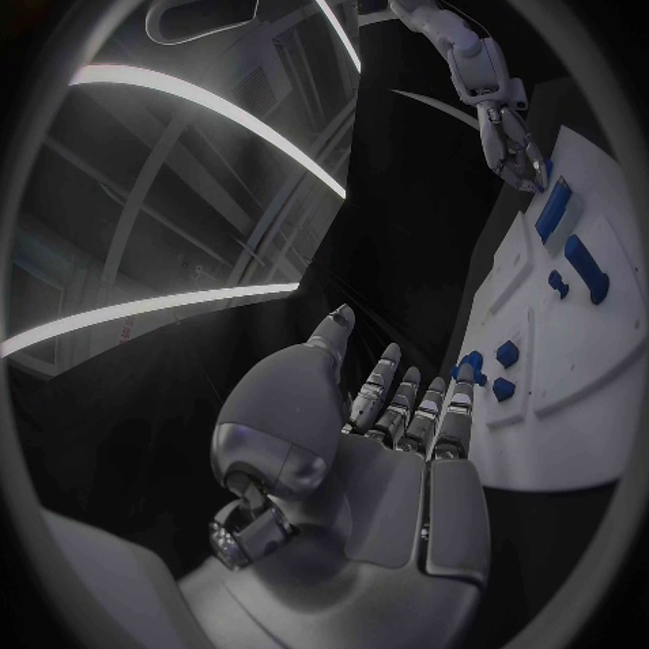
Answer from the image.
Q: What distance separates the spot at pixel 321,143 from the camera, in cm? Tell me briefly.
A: The depth of the spot at pixel 321,143 is 216.8 centimeters.
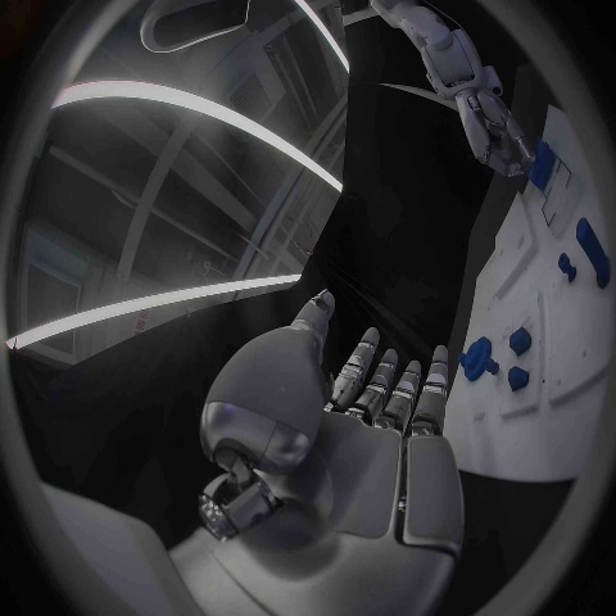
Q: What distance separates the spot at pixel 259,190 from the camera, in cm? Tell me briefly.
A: The depth of the spot at pixel 259,190 is 211.9 centimeters.
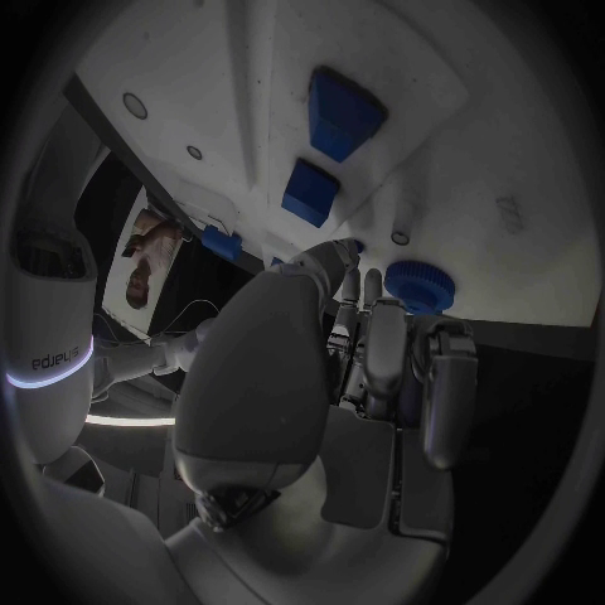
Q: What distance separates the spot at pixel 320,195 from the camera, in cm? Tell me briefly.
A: The depth of the spot at pixel 320,195 is 6.8 centimeters.
